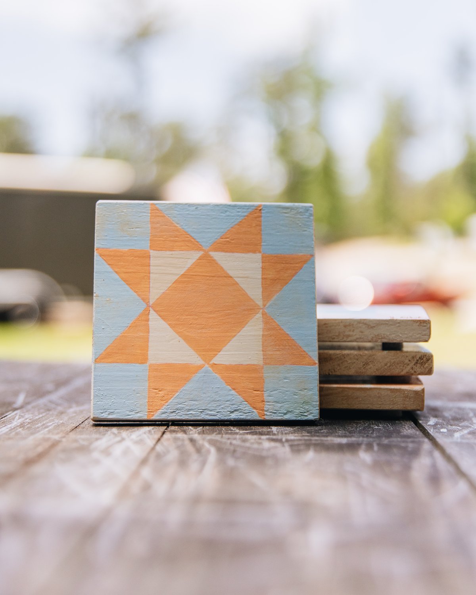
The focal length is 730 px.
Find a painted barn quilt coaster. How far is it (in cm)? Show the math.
Position in the image: (204, 313)
Edge pixels: (94, 290), (315, 336)
Apparent size = √((315 - 94)² + (336 - 290)²) = 226 px
Actual size ≈ 10.3 cm
Distance from the camera = focal length × actual size / apparent size = 730 × 10.3 / 226 = 33.3 cm
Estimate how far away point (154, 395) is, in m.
0.33
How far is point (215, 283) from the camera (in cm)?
33.3
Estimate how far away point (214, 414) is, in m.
0.33
